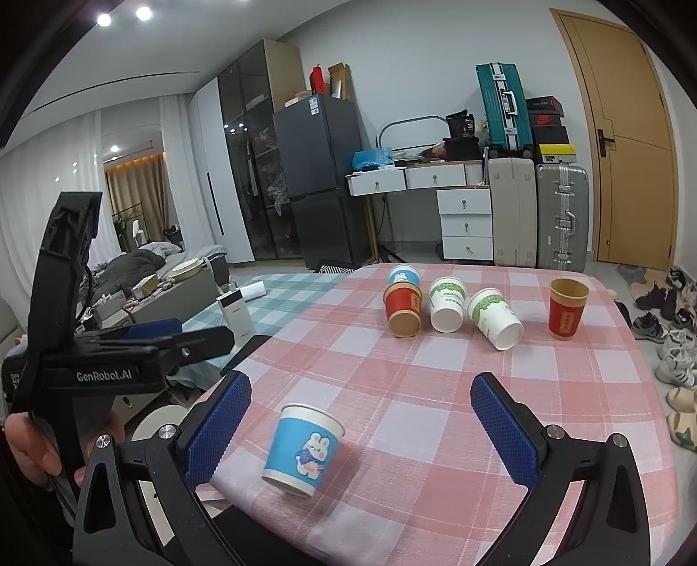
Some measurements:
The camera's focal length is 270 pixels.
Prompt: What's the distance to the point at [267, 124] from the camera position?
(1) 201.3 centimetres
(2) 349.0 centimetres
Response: 1

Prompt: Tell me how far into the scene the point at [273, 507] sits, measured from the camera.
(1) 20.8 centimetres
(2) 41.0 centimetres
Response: 1

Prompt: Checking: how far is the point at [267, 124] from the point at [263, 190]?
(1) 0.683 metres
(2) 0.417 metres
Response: 1

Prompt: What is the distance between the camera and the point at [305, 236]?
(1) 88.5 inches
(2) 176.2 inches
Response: 1

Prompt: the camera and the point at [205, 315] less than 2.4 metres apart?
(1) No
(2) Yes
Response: 2

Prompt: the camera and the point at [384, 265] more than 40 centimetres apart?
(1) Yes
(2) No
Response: 1

